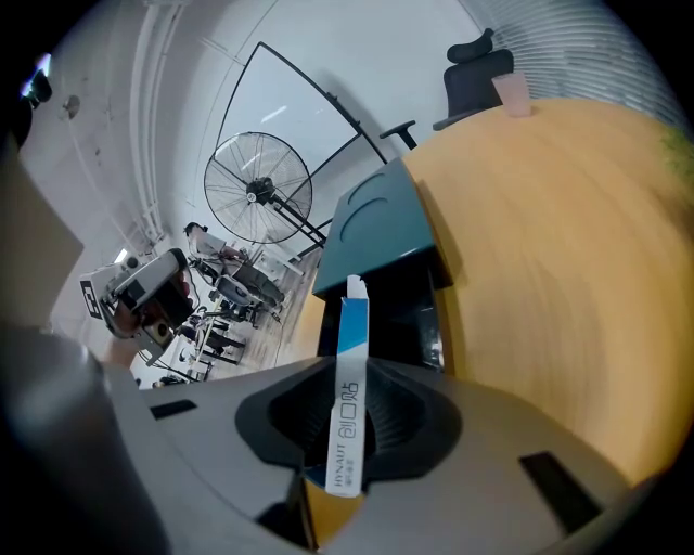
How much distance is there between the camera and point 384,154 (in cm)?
119.2

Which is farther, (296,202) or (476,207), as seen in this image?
(296,202)

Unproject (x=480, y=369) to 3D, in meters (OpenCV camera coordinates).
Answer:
(0.107, 0.074, 0.103)

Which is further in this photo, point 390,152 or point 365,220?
point 390,152

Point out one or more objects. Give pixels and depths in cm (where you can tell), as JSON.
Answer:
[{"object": "black box", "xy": [418, 314], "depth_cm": 16.2}, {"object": "small pink cup", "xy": [510, 94]}]

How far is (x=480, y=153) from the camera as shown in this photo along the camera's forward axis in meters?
0.208

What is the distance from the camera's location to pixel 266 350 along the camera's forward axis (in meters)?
2.073

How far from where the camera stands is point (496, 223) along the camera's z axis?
14.8 centimetres

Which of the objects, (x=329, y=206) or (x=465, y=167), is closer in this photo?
(x=465, y=167)

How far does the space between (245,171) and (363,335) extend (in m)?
1.263

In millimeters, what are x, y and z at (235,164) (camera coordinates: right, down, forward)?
(-737, -740, 801)

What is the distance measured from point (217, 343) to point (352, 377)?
3.649 m

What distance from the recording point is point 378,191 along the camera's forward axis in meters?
0.226

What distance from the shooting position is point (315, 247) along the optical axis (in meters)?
2.550

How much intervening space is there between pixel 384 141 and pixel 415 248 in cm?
148.1

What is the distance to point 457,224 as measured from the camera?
0.612ft

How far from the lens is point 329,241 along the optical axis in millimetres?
246

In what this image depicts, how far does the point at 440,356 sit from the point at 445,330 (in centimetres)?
3.4
